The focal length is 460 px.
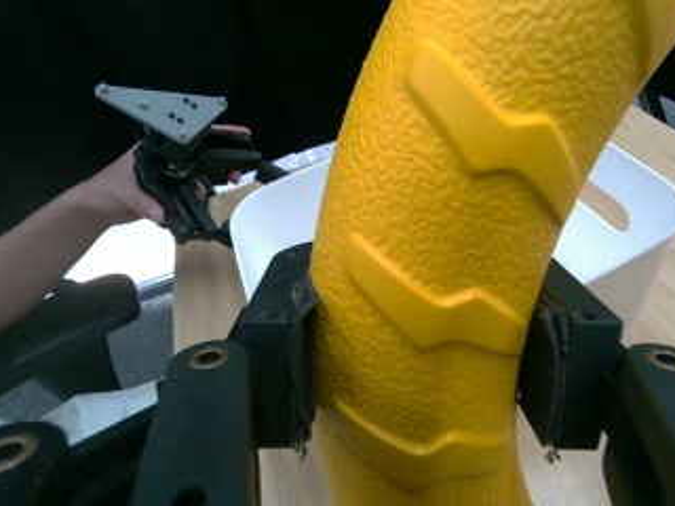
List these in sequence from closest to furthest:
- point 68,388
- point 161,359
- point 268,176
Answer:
1. point 268,176
2. point 68,388
3. point 161,359

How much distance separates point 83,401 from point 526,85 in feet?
1.923

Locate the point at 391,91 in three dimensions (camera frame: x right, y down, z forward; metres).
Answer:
(0.008, -0.023, 0.066)

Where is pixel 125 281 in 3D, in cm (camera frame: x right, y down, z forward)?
(-25.3, 3.4, 57.0)

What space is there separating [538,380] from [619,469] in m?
0.017

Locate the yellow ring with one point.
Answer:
[463, 230]

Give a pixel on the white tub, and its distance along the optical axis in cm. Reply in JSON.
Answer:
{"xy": [640, 222], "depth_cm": 28.5}

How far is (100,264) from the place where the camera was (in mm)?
1464

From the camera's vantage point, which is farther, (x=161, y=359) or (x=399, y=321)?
(x=161, y=359)

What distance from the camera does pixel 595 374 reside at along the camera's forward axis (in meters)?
0.070

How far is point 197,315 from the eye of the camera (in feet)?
1.576

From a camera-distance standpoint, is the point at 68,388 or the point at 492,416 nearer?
the point at 492,416

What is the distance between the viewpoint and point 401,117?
65 mm

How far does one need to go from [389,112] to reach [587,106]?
0.090 ft

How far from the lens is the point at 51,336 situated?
529mm

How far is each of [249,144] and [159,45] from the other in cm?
75.2

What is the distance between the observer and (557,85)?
0.191ft

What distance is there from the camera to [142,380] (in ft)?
4.211

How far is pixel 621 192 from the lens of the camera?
0.945 ft
